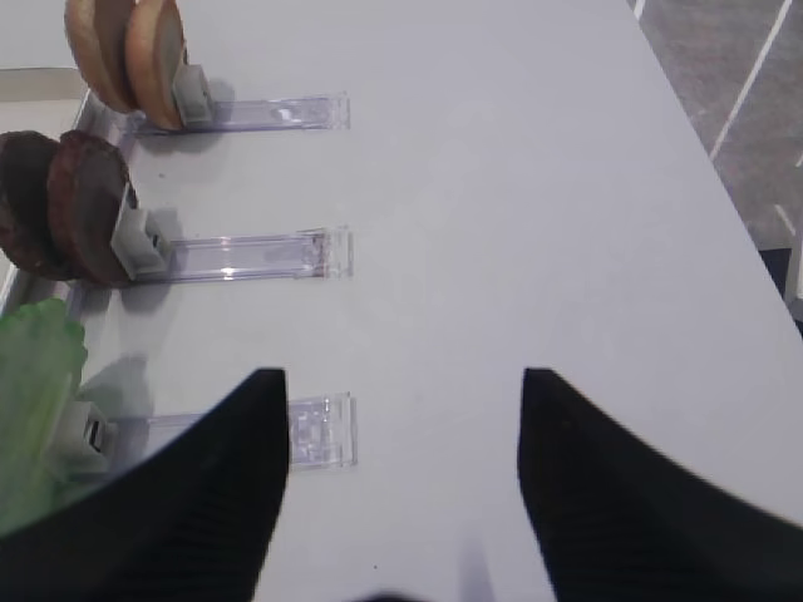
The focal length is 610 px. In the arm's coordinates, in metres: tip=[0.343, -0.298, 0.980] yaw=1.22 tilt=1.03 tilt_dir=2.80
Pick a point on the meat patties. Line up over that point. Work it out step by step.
Meat patties: pixel (68, 205)
Where the gripper would land: below the picture
Error right in the picture ≈ -0.177 m
Error up in the picture ≈ 0.172 m
Picture right, in the arm's axes = (cos(yaw), sin(yaw)) = (cos(1.22), sin(1.22)) = (0.344, 0.939)
Picture up, in the arm's axes = (-sin(yaw), cos(yaw)) = (-0.939, 0.344)
Move = error right · picture right + error up · picture up = -0.177 · (0.344, 0.939) + 0.172 · (-0.939, 0.344) = (-0.222, -0.107) m
New position = tip + move = (0.343, -0.298) + (-0.222, -0.107) = (0.121, -0.405) m
Distance to move = √((-0.222)² + (-0.107)²) = 0.246 m
Lined up already (within 0.02 m)? 0.246 ≥ 0.02, so no
